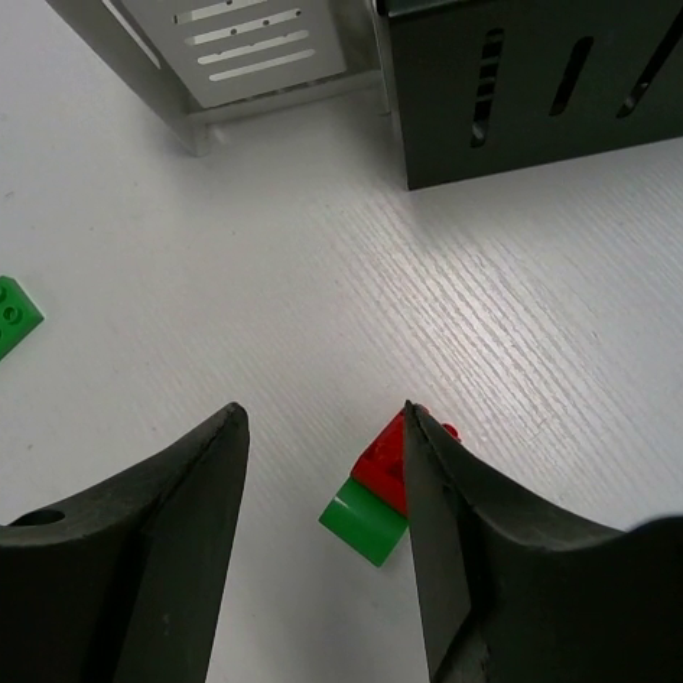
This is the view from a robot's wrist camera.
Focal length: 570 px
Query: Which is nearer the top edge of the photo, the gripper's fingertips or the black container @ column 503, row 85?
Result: the black container @ column 503, row 85
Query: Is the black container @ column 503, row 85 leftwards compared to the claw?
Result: no
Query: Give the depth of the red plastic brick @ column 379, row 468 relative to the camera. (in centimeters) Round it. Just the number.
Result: 22
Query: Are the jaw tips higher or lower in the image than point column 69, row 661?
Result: higher
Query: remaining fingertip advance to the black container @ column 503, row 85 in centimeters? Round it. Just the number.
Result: 12
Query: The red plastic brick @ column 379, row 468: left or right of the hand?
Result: right
